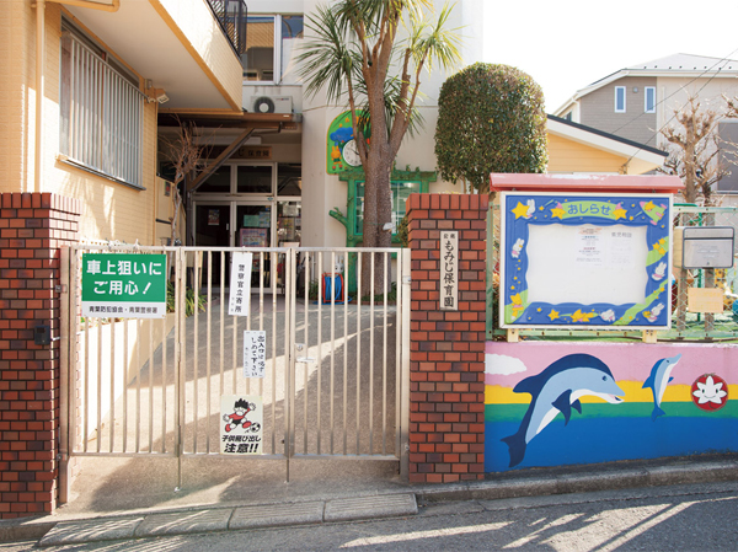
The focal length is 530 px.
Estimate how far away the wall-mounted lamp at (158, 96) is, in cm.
916.4
